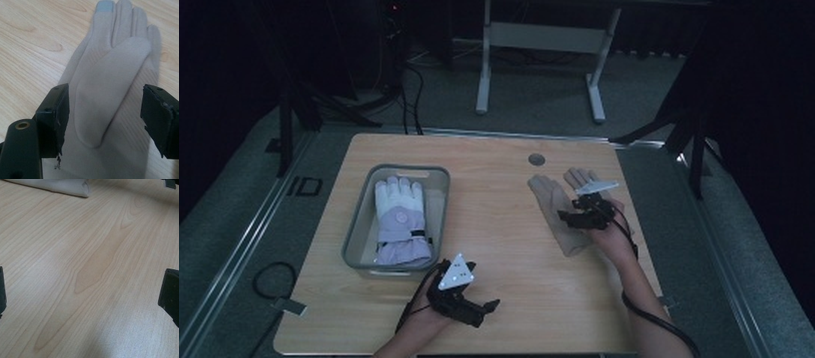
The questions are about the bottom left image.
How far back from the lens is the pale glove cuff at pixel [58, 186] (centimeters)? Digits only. 26.7
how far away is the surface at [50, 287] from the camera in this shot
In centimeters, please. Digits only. 15.0
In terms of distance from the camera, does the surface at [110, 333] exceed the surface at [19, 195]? no
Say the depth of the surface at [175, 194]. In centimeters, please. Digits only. 34.3
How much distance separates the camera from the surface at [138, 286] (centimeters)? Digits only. 17.4
